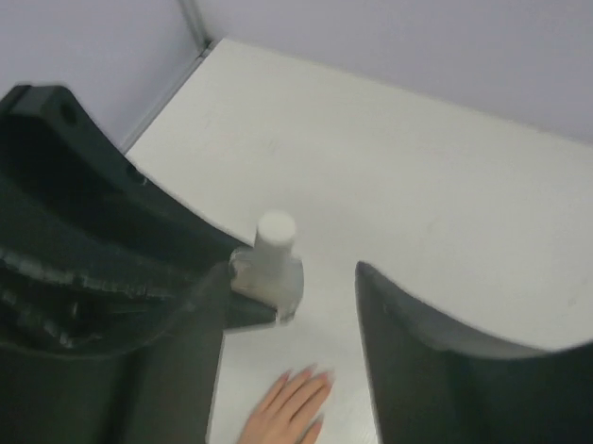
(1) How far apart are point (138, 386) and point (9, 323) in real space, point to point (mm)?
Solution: 90 millimeters
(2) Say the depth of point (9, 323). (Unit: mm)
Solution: 121 millimeters
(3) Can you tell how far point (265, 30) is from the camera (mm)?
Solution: 782 millimeters
